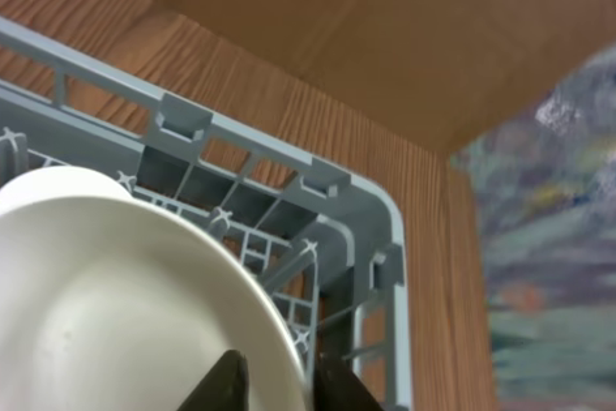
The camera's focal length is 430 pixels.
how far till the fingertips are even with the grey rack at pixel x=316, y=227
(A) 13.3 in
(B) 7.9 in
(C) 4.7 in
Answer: B
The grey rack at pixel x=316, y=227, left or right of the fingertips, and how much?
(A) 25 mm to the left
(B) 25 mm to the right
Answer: B
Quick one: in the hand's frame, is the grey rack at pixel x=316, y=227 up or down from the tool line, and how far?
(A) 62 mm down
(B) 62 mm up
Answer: A
